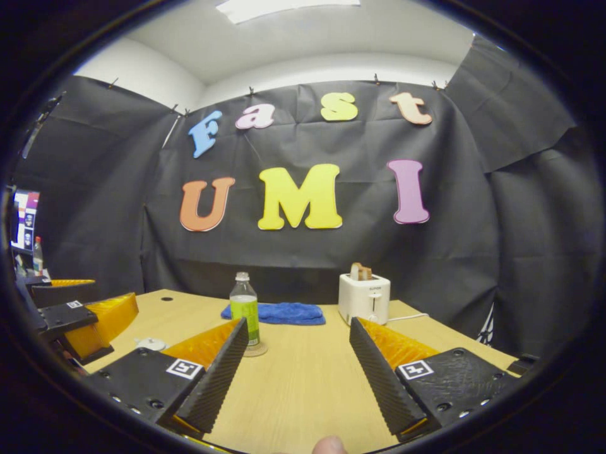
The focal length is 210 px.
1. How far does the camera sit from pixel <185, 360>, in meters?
0.06
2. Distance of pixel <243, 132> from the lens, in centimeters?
108
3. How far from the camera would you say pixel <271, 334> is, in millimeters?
510
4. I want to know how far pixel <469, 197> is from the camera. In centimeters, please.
67
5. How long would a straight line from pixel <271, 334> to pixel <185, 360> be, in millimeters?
533
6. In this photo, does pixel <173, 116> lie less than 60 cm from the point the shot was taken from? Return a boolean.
false
